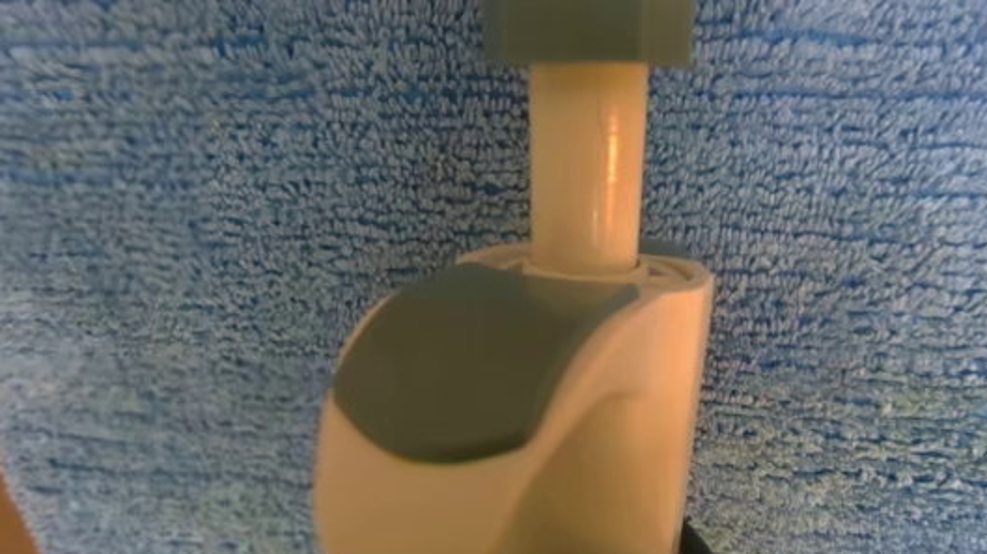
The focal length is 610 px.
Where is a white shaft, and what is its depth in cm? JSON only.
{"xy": [586, 94], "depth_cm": 6.3}
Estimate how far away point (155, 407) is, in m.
0.137
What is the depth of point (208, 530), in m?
0.150
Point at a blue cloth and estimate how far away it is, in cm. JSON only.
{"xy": [245, 157], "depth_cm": 11.2}
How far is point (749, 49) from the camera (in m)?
0.093
